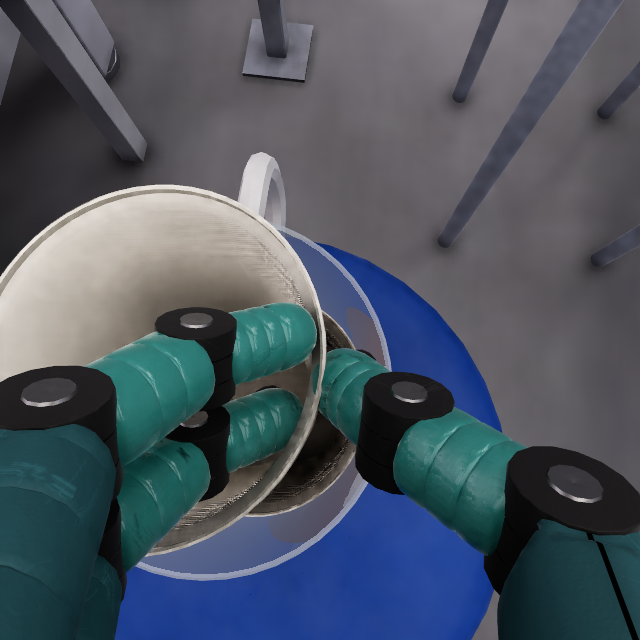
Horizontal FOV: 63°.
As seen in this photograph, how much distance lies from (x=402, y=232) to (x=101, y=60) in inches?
25.06

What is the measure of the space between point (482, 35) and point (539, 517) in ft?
2.95

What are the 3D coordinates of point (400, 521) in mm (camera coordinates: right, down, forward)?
(48, 121, 311)

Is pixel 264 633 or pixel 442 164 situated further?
pixel 442 164

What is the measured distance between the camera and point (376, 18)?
1014mm

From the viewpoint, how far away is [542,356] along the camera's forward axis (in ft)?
2.90

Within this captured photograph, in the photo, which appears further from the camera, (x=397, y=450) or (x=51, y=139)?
(x=51, y=139)

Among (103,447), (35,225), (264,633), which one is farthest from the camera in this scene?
(35,225)

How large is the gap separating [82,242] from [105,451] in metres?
0.09

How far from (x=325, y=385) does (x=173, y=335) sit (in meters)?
0.04

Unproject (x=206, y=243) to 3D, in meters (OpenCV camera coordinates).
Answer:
(-0.034, -0.023, 0.156)

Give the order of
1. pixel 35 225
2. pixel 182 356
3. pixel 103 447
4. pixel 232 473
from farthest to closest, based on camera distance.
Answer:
pixel 35 225 > pixel 232 473 > pixel 182 356 > pixel 103 447

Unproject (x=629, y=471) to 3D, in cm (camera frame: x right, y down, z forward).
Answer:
(50.7, 24.8, 84.8)

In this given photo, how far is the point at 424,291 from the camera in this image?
911 millimetres

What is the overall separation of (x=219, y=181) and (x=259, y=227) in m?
0.87

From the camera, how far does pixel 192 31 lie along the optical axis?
3.335 feet

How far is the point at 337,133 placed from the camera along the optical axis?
0.97 m

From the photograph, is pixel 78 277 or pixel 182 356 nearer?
pixel 182 356

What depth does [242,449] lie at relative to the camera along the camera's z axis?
0.12 meters

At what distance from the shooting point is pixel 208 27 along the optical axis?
3.339 ft

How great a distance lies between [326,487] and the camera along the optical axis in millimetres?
198

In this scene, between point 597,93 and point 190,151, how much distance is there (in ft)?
2.54

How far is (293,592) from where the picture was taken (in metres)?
0.30
